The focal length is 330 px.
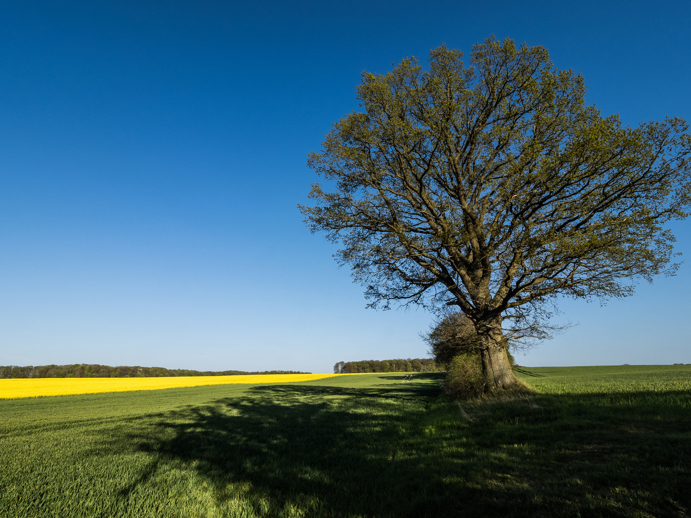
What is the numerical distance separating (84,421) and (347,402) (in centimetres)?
1233

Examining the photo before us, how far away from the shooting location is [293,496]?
5.25 m

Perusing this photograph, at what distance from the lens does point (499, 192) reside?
1407 centimetres

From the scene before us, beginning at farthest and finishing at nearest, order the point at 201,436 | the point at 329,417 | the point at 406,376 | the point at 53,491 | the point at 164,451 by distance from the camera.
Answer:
1. the point at 406,376
2. the point at 329,417
3. the point at 201,436
4. the point at 164,451
5. the point at 53,491

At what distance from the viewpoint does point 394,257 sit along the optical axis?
48.2 feet

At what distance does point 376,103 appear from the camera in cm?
1459

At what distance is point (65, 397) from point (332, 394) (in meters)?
25.4

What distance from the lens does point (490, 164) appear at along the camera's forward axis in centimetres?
1523

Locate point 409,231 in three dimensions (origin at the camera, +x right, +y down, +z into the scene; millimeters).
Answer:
(2863, -1243, 14981)

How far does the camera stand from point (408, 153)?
14626mm

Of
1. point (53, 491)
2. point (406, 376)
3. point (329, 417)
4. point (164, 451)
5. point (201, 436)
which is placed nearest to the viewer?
point (53, 491)

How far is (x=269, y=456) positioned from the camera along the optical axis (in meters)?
7.68

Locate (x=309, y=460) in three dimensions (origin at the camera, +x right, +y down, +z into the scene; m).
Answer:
(-0.80, 4.49, 7.42)

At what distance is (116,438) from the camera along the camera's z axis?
9.56 metres

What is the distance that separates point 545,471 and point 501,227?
375 inches

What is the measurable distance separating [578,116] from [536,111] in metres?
1.81

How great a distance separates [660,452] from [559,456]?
1440mm

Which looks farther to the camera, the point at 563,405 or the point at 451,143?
the point at 451,143

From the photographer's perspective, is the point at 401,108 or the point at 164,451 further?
the point at 401,108

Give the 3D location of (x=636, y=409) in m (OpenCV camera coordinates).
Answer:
(7.38, 3.82, 8.61)

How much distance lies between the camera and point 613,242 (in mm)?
11362

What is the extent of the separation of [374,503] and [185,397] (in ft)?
91.4
